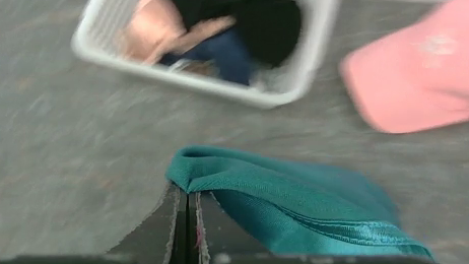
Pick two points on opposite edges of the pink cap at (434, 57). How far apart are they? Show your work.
True span ≈ 15.3 cm
Edge pixels: (427, 15), (445, 125)
Apparent span = √((445 - 427)² + (125 - 15)²) = 111 px
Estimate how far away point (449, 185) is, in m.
0.512
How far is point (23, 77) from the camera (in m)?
0.680
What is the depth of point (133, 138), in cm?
60.7
